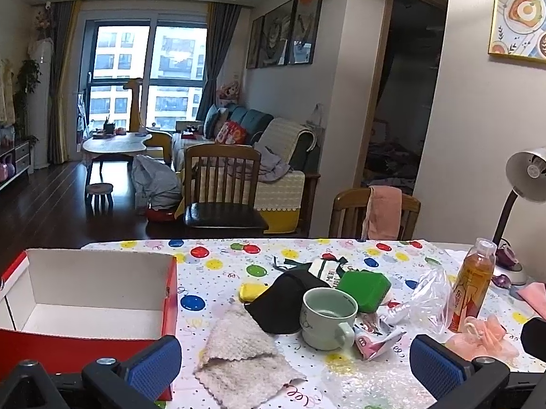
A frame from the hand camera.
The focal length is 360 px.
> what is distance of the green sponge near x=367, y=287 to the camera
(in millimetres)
592 millimetres or so.
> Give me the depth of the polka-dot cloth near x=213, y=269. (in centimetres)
That's 72.4 centimetres.
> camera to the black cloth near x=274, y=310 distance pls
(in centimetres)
Roughly 55.7 centimetres from the viewpoint.
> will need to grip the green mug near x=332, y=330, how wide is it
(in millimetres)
Probably around 80 millimetres.
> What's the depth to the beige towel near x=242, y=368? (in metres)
Close to 0.474 metres.
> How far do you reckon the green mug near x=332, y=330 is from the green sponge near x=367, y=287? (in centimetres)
I'd say 11.6 centimetres.
